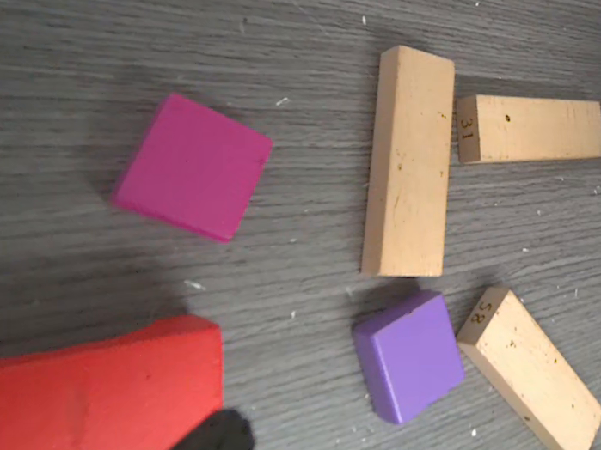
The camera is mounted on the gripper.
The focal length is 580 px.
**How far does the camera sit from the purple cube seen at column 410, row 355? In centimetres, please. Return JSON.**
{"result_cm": 20.1}

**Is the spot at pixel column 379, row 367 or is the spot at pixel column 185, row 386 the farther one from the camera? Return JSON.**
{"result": "spot at pixel column 379, row 367"}

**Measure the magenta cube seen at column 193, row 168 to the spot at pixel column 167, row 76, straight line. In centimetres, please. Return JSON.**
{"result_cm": 3.1}

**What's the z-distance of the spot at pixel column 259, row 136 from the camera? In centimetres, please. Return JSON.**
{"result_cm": 18.2}

